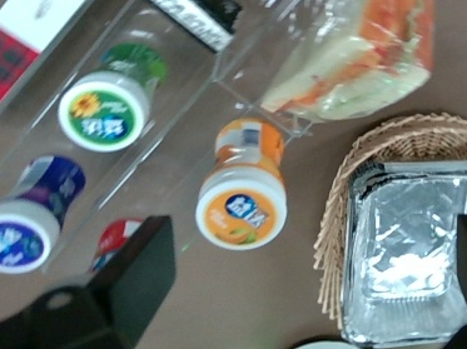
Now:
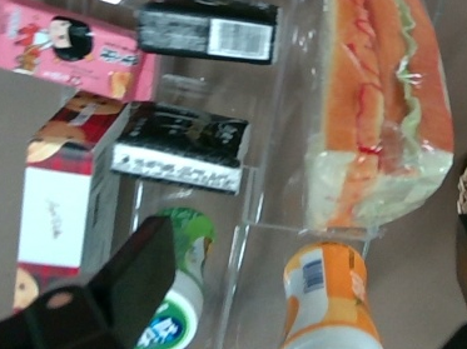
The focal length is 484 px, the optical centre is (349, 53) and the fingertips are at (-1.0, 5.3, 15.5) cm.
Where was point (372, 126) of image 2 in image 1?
[388, 36]
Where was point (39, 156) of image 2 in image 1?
out of view
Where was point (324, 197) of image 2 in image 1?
[314, 75]
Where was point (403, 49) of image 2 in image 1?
[414, 5]
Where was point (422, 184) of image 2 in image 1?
[389, 92]
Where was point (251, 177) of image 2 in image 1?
[231, 47]
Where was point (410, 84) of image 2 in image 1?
[414, 25]
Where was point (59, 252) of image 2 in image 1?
[31, 32]
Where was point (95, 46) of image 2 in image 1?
out of view
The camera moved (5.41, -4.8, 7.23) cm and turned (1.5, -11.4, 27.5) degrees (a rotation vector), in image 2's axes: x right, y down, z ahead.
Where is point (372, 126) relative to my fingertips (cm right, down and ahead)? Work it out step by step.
In image 1: (388, 36)
Lens distortion: small
Corrected for the turn = (388, 36) rotated by (-1.5, 11.4, -27.5) degrees = (474, 8)
Parallax in y = 8 - 126 = -118 px
Pixels from centre = 8 - 53 = -45 px
Depth = (focal length * move down - pixels from centre * move ahead) / parallax = (484 * (-4.8) - (-45) * 7.23) / (-118) = (-2323.2 - (-325.35)) / (-118) = -1997.85 / (-118) = 16.9 cm
Right of the camera = (x - centre x) * depth / focal length = (372 - 349) * 16.9 / 484 = 0.8 cm
Down from the camera = (y - centre y) * depth / focal length = (126 - 53) * 16.9 / 484 = 2.5 cm
Offset = (right, down, depth) - fingertips = (0.8, 2.5, 16.9) - (-1.0, 5.3, 15.5) = (1.8, -2.8, 1.4) cm
Between the fingers? no
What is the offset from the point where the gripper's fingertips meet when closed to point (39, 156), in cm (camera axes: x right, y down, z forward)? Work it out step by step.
In image 1: out of view, so can't triangulate
Depth by eye ~ 30.5 cm
Right of the camera ~ -19.8 cm
Down from the camera ~ 6.6 cm
Offset = (right, down, depth) - fingertips = (-19.8, 6.6, 30.5) - (-1.0, 5.3, 15.5) = (-18.8, 1.3, 15.0) cm
Between the fingers? no
